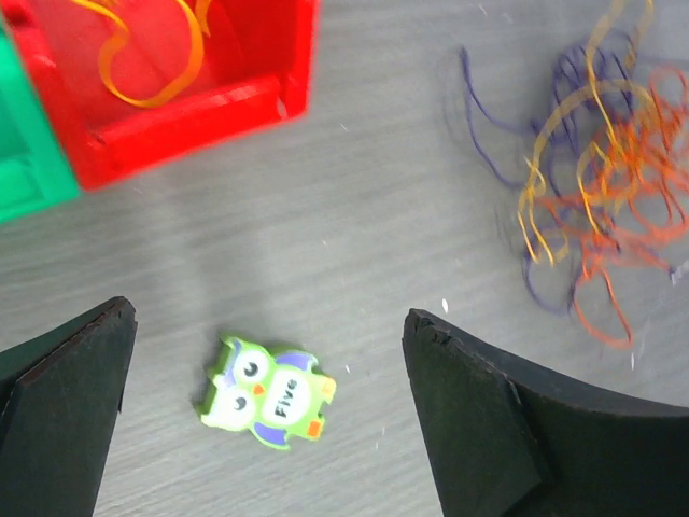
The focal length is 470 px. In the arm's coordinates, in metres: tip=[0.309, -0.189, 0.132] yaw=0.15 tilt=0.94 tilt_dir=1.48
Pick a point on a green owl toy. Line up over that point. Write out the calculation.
Green owl toy: at (269, 390)
Spot straight below the gripper: (207, 297)
Gap right in the image ≈ 0.031 m
Gap up in the image ≈ -0.049 m
Image right, in the arm's axes = (cos(yaw), sin(yaw)) = (cos(0.15), sin(0.15)) = (0.989, 0.149)
Image up, in the arm's axes = (-sin(yaw), cos(yaw)) = (-0.149, 0.989)
Move = gap right × image right + gap up × image up = 0.031 × (0.989, 0.149) + (-0.049) × (-0.149, 0.989) = (0.038, -0.044) m
Target = tip + move = (0.309, -0.189) + (0.038, -0.044) = (0.347, -0.233) m
Distance to move = √(0.038² + (-0.044)²) = 0.058 m
Lined up to begin with (within 0.02 m)? 0.058 ≥ 0.02, so no
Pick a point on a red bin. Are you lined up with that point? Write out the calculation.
Red bin: at (248, 92)
Spot straight below the gripper: (207, 297)
Gap right in the image ≈ 0.011 m
Gap up in the image ≈ 0.100 m
Image right, in the arm's axes = (cos(yaw), sin(yaw)) = (cos(0.15), sin(0.15)) = (0.989, 0.149)
Image up, in the arm's axes = (-sin(yaw), cos(yaw)) = (-0.149, 0.989)
Move = gap right × image right + gap up × image up = 0.011 × (0.989, 0.149) + 0.100 × (-0.149, 0.989) = (-0.004, 0.101) m
Target = tip + move = (0.309, -0.189) + (-0.004, 0.101) = (0.305, -0.088) m
Distance to move = √((-0.004)² + 0.101²) = 0.101 m
Lined up (within 0.02 m)? 0.101 ≥ 0.02, so no
